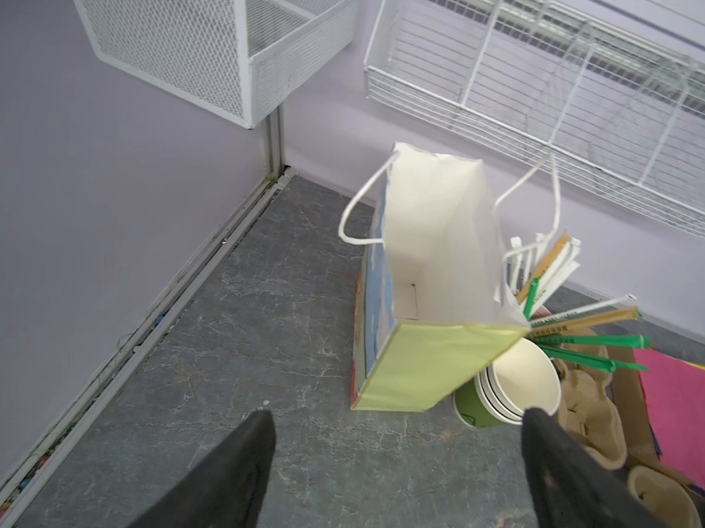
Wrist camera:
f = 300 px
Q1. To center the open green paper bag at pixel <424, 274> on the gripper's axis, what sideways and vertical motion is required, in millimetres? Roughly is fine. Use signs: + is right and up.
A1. [+63, -161]

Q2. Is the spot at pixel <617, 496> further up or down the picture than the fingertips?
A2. down

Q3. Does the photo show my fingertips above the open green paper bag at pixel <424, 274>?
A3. no

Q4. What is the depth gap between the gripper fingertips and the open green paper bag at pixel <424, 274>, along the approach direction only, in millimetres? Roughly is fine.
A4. 386

